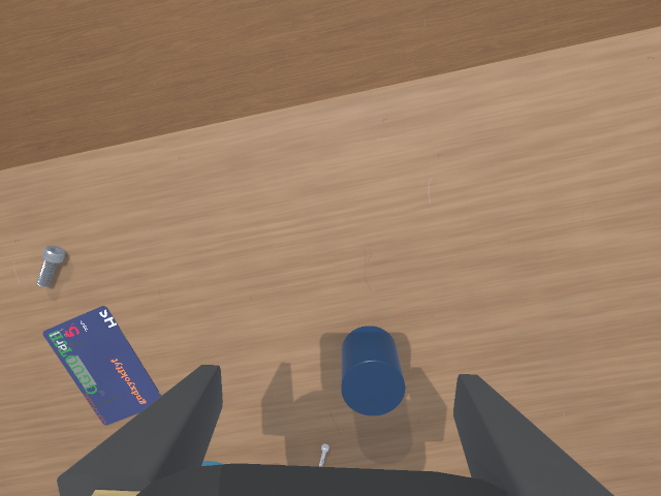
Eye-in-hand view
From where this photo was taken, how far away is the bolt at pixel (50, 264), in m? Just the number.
0.294
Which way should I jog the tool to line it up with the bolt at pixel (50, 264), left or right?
left
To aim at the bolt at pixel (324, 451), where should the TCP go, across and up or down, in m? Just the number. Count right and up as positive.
(-0.011, -0.156)
